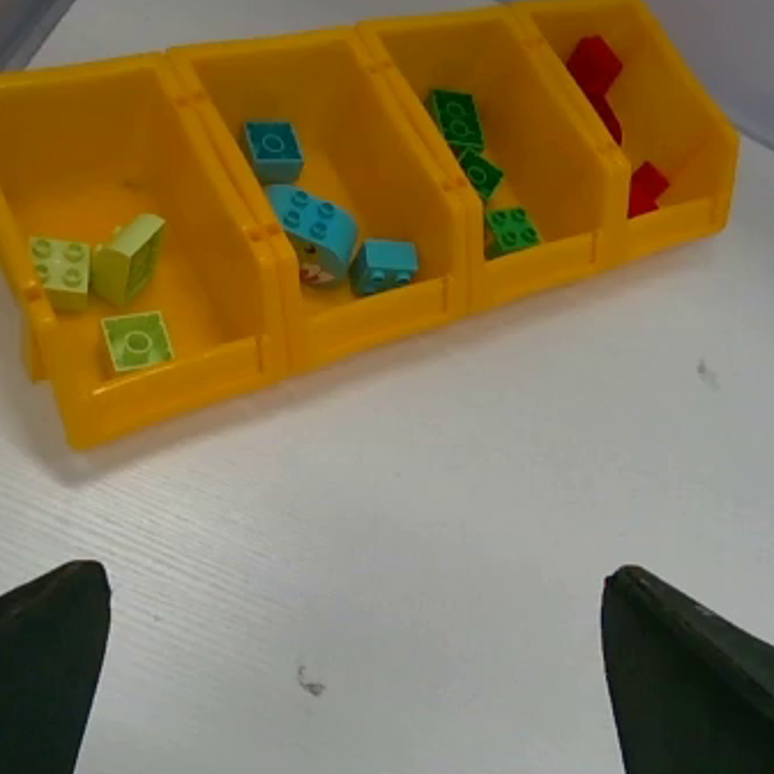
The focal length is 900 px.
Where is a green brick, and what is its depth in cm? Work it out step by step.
Position in the image: (139, 342)
Edge pixels: (106, 347), (167, 333)
Apparent size = √((167 - 106)² + (347 - 333)²) = 63 px
Actual size ≈ 3.1 cm
Distance from the camera = focal length · actual size / apparent size = 900 · 3.1 / 63 = 44.3 cm
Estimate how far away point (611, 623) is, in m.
0.141
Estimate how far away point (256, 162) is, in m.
0.531
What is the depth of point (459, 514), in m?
0.510
